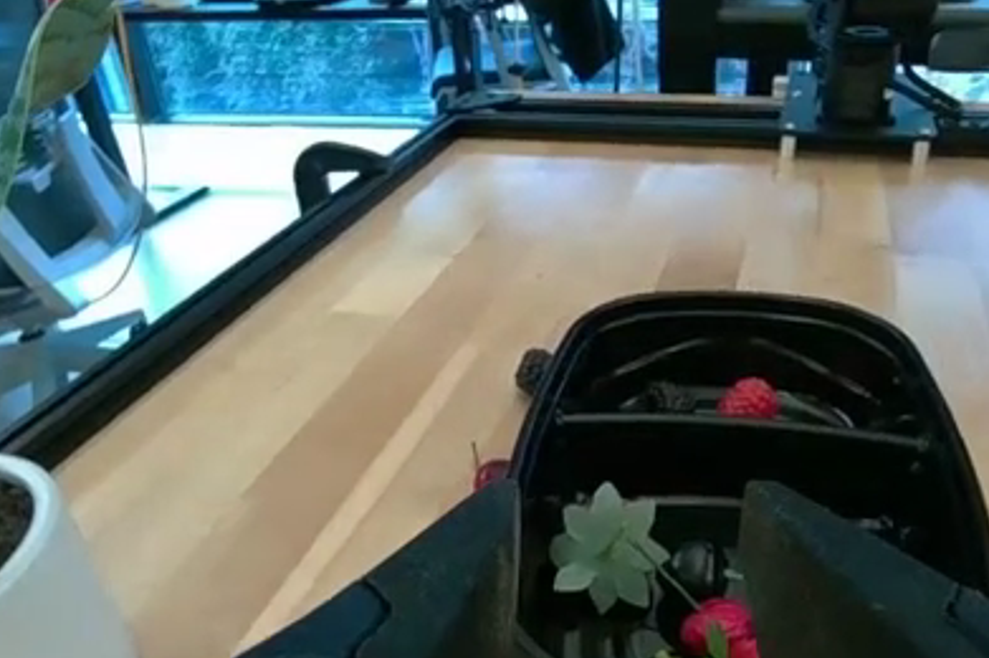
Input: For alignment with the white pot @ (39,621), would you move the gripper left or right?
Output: Left.
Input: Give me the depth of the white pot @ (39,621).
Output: 22 cm.
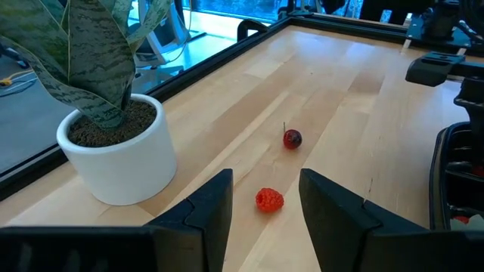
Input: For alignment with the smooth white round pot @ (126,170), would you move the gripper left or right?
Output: Left.
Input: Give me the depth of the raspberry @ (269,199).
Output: 23 cm.
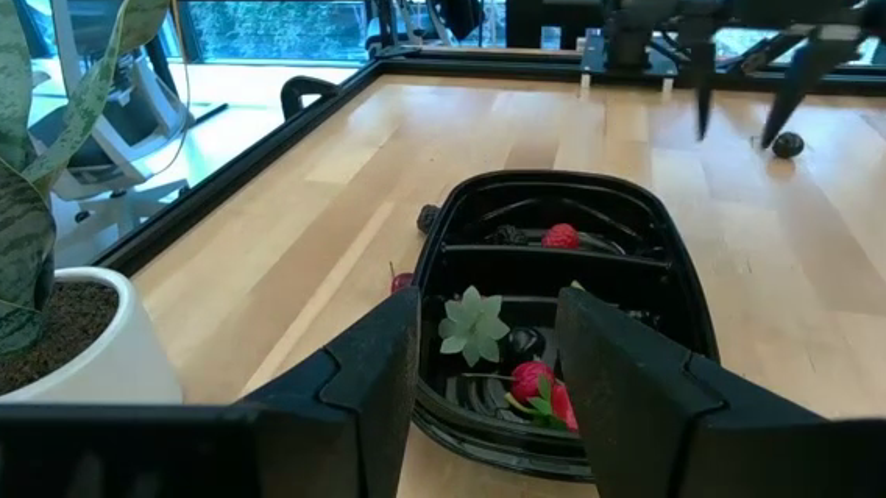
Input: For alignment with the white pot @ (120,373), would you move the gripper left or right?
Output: Left.
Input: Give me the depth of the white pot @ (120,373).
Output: 22 cm.
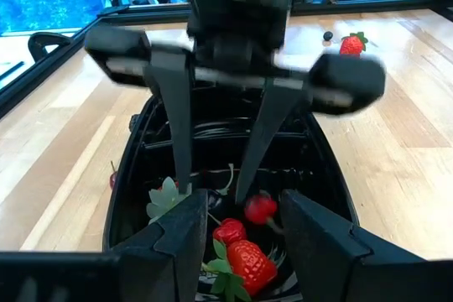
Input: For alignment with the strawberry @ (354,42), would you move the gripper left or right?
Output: Right.
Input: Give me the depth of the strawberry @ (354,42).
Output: 40 cm.
